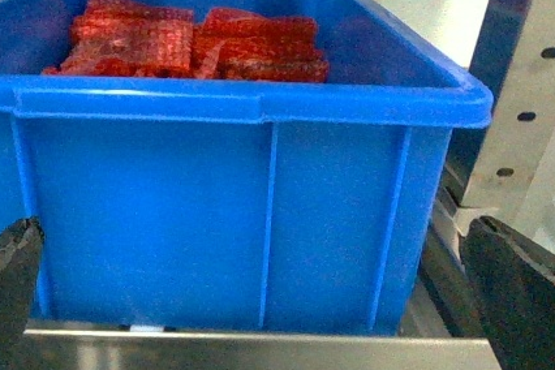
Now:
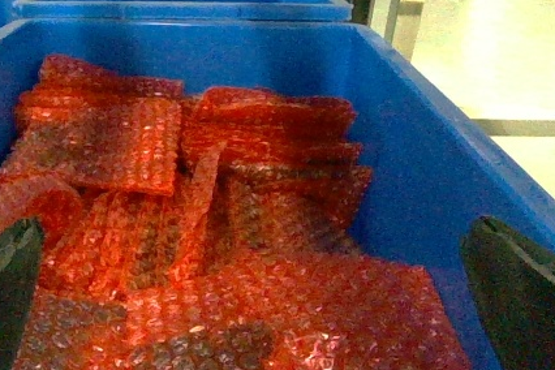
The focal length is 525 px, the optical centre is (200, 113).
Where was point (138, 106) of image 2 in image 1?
[161, 24]
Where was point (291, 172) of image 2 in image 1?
[271, 66]
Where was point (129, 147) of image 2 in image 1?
[157, 45]
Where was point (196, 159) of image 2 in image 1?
[204, 55]
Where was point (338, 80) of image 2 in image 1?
[309, 12]
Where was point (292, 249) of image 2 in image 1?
hidden
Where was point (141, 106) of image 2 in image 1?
[163, 24]
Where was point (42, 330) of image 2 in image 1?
hidden
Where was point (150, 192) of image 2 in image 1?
[173, 68]
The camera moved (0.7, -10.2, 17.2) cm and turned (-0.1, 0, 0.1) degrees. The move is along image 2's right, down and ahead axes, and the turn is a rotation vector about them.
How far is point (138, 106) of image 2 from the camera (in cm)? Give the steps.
Same point in image 1: (161, 24)
Lens distortion: small
Corrected for the turn = (161, 24) rotated by (0.1, 0, -0.1) degrees = (161, 23)
Shift in y = 23 − 106 = -83 px
Pixels from centre = 23 − 113 = -90 px
Depth = (focal length × move down − pixels from centre × move ahead) / shift = (525 × (-10.2) − (-90) × 17.2) / (-83) = (-5355 − (-1548)) / (-83) = -3807 / (-83) = 45.9 cm
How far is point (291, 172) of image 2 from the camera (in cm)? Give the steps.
Same point in image 1: (271, 66)
Lens distortion: small
Corrected for the turn = (271, 66) rotated by (0.1, 0, -0.1) degrees = (271, 65)
Shift in y = 65 − 172 = -107 px
Pixels from centre = 65 − 113 = -48 px
Depth = (focal length × move down − pixels from centre × move ahead) / shift = (525 × (-10.2) − (-48) × 17.2) / (-107) = (-5355 − (-825.6)) / (-107) = -4529.4 / (-107) = 42.3 cm
